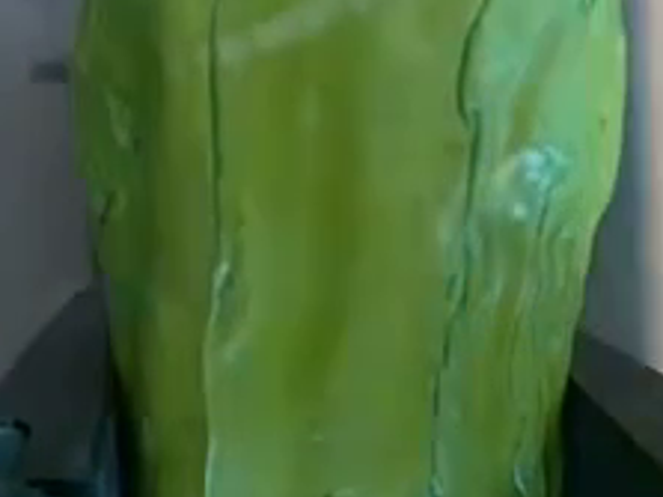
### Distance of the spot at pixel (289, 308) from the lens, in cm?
7.4

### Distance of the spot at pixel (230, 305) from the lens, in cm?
7.4

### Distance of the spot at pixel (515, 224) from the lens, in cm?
7.5

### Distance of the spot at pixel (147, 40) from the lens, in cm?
7.1

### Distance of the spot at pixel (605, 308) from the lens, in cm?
25.2

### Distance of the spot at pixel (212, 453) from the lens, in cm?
7.0

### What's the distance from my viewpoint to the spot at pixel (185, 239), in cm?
7.3

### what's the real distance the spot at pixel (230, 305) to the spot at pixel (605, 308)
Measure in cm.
19.4

